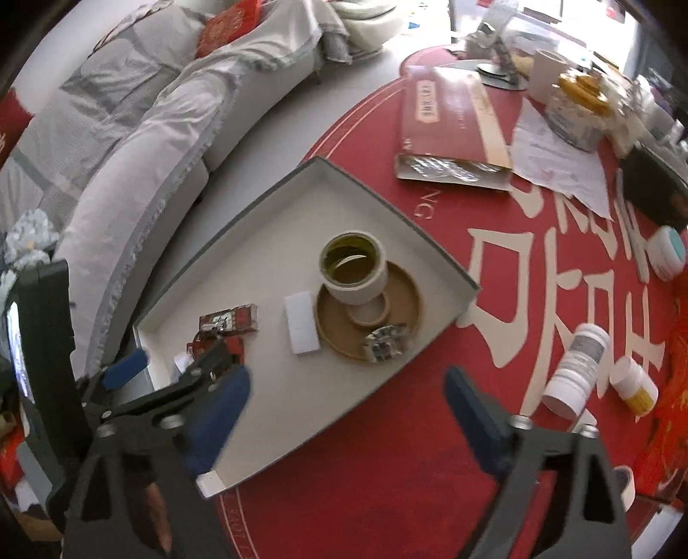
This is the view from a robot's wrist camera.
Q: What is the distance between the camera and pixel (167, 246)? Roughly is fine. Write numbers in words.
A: Ninety-four centimetres.
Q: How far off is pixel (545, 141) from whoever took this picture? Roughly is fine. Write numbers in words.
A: Twenty-four centimetres.
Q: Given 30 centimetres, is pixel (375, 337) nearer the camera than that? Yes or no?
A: Yes.
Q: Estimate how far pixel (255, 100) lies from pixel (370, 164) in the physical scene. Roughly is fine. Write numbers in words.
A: Eighty-eight centimetres.
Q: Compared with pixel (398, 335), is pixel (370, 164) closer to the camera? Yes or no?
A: No.
